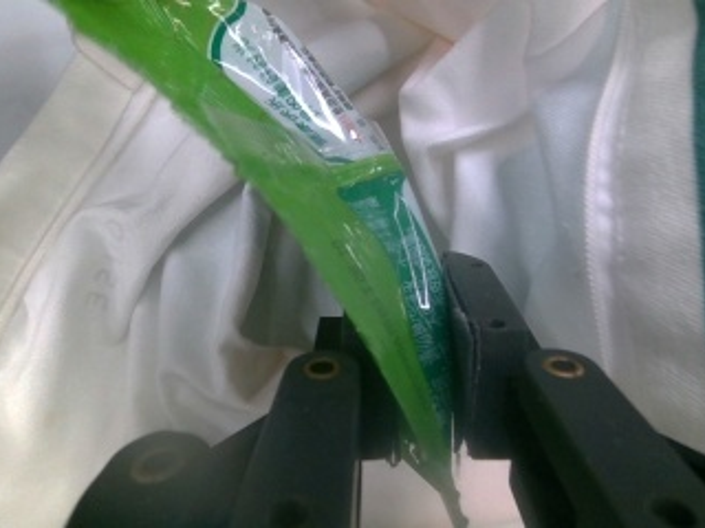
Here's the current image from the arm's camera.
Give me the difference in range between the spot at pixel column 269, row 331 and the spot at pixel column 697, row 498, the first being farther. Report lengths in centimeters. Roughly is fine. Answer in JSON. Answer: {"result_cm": 15}
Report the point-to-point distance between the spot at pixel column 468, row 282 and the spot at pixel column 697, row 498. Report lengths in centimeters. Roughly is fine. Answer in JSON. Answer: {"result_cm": 5}
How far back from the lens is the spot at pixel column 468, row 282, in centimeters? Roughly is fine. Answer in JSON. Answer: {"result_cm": 9}
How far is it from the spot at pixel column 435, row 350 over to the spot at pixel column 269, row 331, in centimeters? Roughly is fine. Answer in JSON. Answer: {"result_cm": 13}
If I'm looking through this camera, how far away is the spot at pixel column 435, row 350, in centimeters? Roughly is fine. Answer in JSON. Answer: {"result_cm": 8}
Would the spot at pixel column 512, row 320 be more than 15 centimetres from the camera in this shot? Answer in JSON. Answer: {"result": false}
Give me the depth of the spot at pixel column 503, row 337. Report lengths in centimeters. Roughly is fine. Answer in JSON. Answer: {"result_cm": 7}
